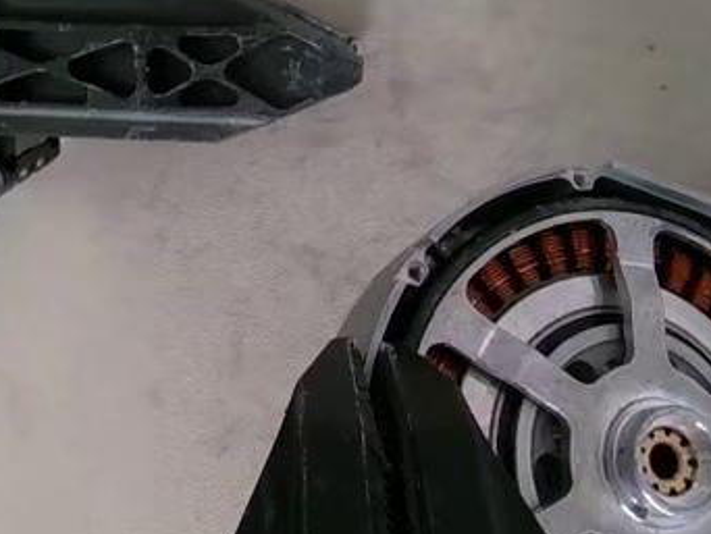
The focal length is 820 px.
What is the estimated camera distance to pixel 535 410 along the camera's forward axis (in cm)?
10.7

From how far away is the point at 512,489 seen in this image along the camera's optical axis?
0.08m

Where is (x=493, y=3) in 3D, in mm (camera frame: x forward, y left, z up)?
(186, -31, 60)

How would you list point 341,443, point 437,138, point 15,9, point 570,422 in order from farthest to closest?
point 437,138 > point 15,9 > point 570,422 > point 341,443

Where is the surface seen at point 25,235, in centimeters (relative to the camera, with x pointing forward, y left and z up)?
(20.9, 8.7, 0.8)

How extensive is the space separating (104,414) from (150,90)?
0.298 feet

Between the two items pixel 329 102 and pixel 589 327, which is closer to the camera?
pixel 589 327

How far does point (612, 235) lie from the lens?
11.1 centimetres

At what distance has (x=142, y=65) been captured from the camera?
0.14m

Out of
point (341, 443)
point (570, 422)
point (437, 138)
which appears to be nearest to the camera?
point (341, 443)

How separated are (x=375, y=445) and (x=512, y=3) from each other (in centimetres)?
13.3

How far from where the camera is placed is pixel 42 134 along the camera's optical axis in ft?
0.49

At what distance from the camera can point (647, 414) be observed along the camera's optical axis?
0.10 meters

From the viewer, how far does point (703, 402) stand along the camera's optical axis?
106mm

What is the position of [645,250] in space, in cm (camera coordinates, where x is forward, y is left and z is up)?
(11.0, -3.7, 0.2)

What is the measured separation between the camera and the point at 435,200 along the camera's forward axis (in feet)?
0.60

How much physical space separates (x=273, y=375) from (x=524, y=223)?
92 mm

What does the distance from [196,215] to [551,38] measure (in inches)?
3.57

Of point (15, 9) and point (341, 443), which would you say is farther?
point (15, 9)

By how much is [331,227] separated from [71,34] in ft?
0.24

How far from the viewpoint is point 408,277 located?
4.28 inches

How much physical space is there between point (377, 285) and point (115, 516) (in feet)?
0.37

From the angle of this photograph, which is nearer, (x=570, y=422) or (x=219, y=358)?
(x=570, y=422)
